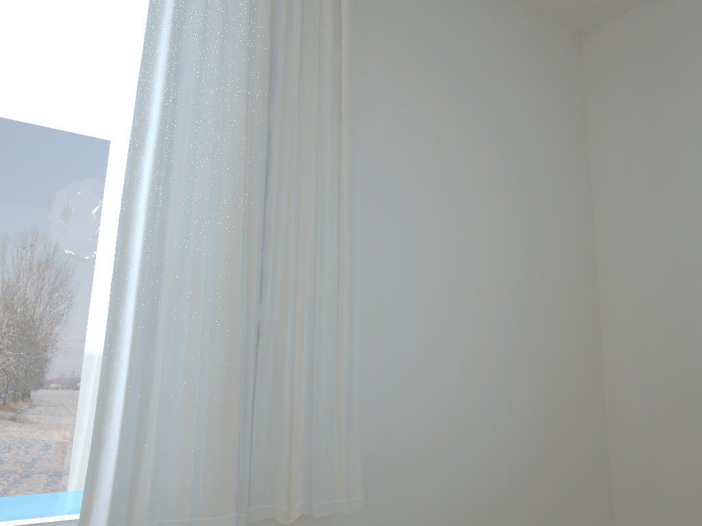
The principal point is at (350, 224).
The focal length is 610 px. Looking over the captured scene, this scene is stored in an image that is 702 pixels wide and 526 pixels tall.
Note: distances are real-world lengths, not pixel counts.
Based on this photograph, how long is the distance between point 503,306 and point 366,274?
2.20 feet

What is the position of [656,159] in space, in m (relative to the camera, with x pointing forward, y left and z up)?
(2.64, -1.33, 0.29)

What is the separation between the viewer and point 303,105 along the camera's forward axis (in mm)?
1977

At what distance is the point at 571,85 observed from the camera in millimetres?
2955

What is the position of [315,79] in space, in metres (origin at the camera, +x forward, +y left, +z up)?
(2.02, 0.12, 0.48)

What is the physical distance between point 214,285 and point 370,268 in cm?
61

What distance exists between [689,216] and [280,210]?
1725 millimetres

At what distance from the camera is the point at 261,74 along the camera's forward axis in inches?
73.7

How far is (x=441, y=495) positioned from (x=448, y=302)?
2.19ft

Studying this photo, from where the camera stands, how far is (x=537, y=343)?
2493 mm

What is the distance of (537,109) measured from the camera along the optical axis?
9.10 feet

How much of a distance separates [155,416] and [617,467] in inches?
79.7

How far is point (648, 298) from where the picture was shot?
258cm

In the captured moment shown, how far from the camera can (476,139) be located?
251 cm

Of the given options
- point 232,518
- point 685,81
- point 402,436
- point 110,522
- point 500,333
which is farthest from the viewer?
point 685,81

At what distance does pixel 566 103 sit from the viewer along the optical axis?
9.54 ft

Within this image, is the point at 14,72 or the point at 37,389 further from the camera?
the point at 14,72

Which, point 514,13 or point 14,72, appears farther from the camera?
point 514,13

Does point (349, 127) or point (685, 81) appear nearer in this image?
point (349, 127)

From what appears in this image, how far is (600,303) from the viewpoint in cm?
276

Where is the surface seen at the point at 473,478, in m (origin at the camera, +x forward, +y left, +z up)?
(2.18, -0.44, -0.91)

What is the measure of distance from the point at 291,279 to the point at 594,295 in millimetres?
1601

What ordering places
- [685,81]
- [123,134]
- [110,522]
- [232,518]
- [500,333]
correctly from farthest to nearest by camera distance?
[685,81] > [500,333] > [123,134] > [232,518] > [110,522]
